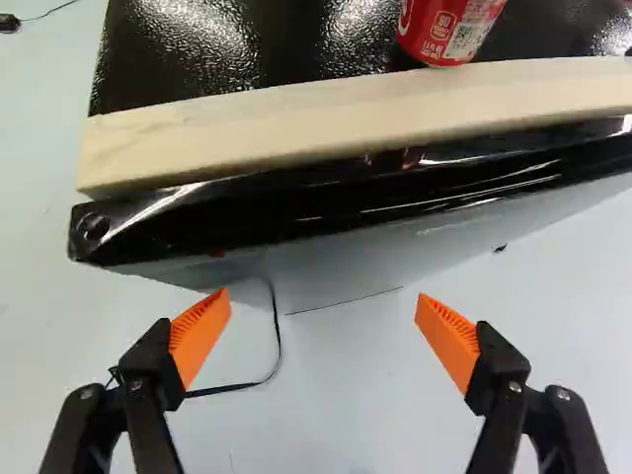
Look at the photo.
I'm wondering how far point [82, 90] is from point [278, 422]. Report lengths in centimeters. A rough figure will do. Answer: about 176 cm
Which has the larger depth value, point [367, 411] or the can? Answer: point [367, 411]
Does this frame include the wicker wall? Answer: no
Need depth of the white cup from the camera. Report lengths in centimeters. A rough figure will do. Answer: not in frame
